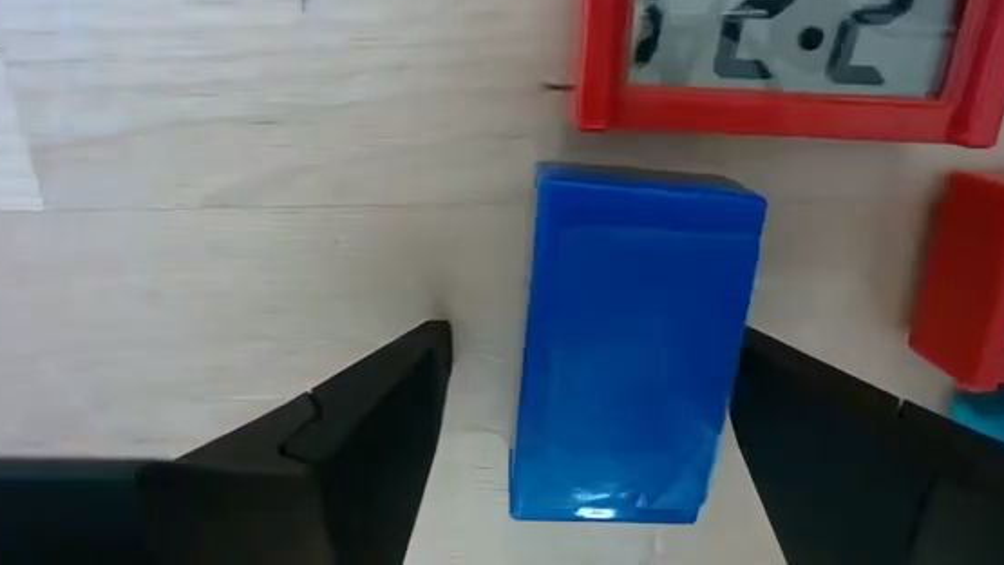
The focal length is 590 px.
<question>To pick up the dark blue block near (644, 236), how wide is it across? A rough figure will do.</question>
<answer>31 millimeters</answer>
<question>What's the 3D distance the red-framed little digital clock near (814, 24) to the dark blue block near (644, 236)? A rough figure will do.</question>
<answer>38 millimeters</answer>
